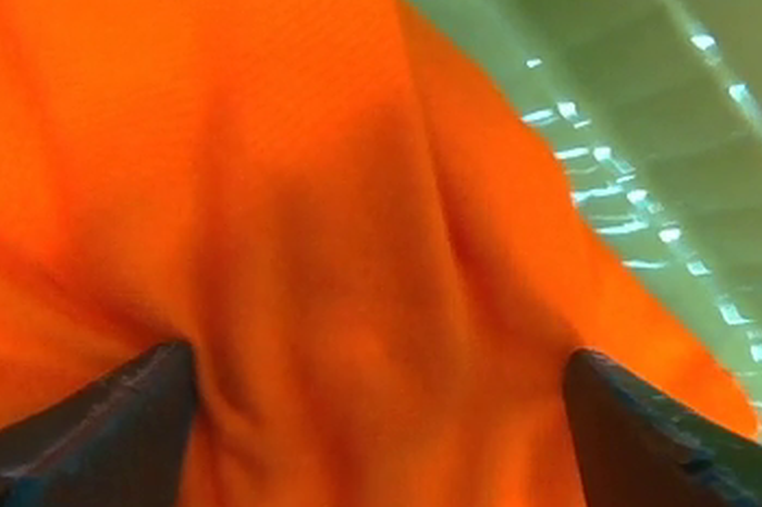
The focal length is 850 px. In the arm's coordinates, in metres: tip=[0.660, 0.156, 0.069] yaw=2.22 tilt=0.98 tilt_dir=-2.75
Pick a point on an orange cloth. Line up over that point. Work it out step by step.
Orange cloth: pixel (66, 85)
Going straight down, the gripper lands at: (375, 376)
Error right in the picture ≈ -0.053 m
Error up in the picture ≈ 0.046 m
Picture right, in the arm's axes = (cos(yaw), sin(yaw)) = (cos(2.22), sin(2.22)) = (-0.605, 0.797)
Picture up, in the arm's axes = (-sin(yaw), cos(yaw)) = (-0.797, -0.605)
Move = error right × picture right + error up × picture up = -0.053 × (-0.605, 0.797) + 0.046 × (-0.797, -0.605) = (-0.005, -0.070) m
Target = tip + move = (0.660, 0.156) + (-0.005, -0.070) = (0.655, 0.086) m
Distance to move = √((-0.005)² + (-0.070)²) = 0.070 m
Lined up before moving (within 0.02 m)? 0.070 ≥ 0.02, so no
